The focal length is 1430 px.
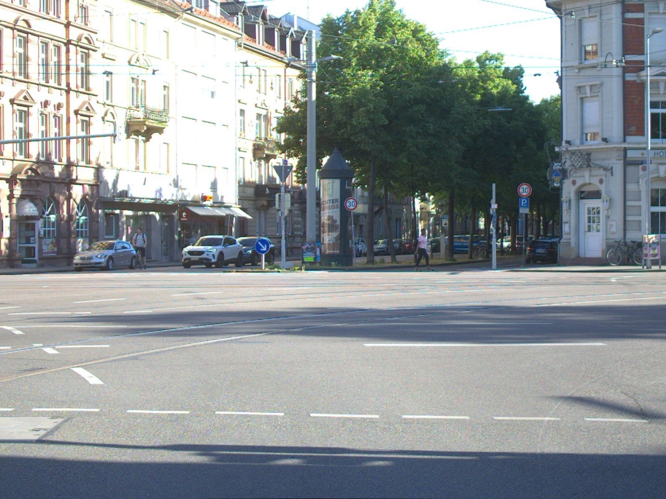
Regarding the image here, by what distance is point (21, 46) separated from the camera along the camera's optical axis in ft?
221

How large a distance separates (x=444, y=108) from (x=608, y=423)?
5997cm

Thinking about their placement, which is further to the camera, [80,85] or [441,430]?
[80,85]

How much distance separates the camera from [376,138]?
221ft

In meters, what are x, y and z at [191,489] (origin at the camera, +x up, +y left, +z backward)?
(-1.32, 0.79, -7.92)

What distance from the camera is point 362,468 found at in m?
8.83

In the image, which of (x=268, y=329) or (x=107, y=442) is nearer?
(x=107, y=442)

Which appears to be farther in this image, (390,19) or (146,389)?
(390,19)

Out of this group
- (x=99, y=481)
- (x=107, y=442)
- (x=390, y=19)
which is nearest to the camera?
(x=99, y=481)

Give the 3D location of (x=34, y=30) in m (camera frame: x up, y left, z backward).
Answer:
(10.52, 14.39, -68.56)

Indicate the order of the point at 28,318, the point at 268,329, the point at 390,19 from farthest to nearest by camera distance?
the point at 390,19
the point at 28,318
the point at 268,329

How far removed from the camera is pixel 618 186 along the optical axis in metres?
58.1

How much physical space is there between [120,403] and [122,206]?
67094mm

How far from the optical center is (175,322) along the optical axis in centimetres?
2038

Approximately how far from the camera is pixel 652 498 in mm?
8028

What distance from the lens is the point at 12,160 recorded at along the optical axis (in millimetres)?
66459

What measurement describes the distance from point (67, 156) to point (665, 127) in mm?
29387

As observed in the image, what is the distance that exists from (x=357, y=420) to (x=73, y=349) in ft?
20.0

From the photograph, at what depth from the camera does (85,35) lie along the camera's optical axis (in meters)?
73.5

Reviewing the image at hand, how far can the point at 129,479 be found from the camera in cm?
828

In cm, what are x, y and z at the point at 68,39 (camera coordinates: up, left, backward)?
(1052, 1337, -7178)

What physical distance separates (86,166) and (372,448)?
6567 centimetres

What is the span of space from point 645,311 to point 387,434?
1395 cm
